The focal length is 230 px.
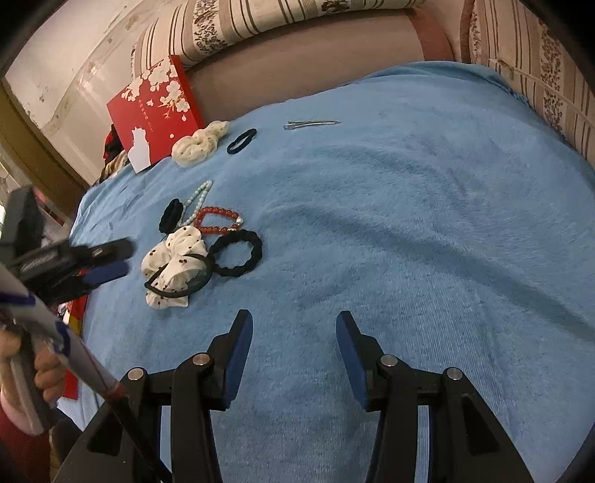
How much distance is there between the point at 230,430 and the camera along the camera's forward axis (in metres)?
0.125

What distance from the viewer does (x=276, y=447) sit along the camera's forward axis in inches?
4.34

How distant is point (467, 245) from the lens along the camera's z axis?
5.18 inches

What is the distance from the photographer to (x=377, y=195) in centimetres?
18.6

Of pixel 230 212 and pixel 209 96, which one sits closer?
pixel 230 212

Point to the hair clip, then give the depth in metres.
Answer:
(311,124), 0.295 metres

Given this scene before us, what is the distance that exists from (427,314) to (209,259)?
0.188 metres

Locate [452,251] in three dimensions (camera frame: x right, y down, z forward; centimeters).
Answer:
(11.4, -0.3, 13.5)

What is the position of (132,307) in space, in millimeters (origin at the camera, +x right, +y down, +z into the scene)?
(-205, 66, 231)

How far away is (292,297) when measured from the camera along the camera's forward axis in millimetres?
169

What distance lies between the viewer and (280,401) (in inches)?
5.08

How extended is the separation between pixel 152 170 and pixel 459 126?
59.9 centimetres

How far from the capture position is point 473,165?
0.162 meters

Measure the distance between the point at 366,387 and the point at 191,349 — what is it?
161 millimetres

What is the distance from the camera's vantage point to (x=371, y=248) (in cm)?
16.7

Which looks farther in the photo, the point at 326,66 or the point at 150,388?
the point at 326,66

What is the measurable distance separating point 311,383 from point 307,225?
0.129 meters

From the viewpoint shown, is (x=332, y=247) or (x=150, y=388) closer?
(x=150, y=388)
